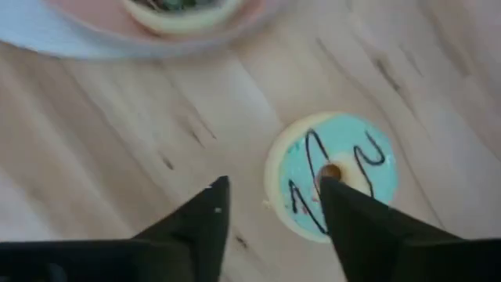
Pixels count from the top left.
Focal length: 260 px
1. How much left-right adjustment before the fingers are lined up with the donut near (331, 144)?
Right by 1.5 in.
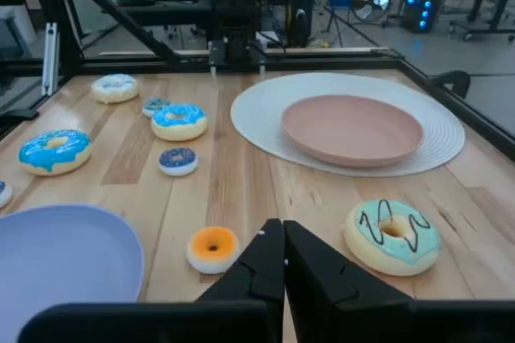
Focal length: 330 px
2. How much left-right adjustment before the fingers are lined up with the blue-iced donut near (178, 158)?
Left by 4.0 in.
